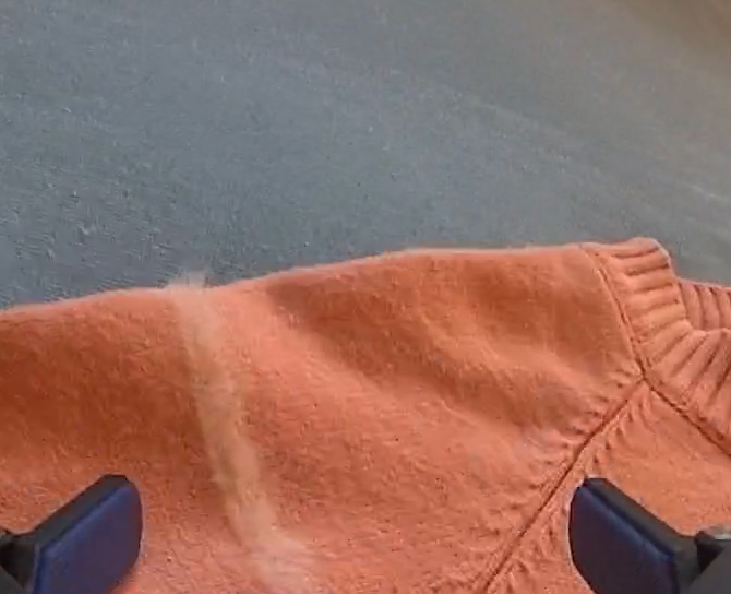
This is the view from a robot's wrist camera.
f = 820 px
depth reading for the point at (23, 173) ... 8.4 in
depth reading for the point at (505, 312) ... 9.2 in
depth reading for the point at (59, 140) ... 8.9 in
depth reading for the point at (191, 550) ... 6.2 in
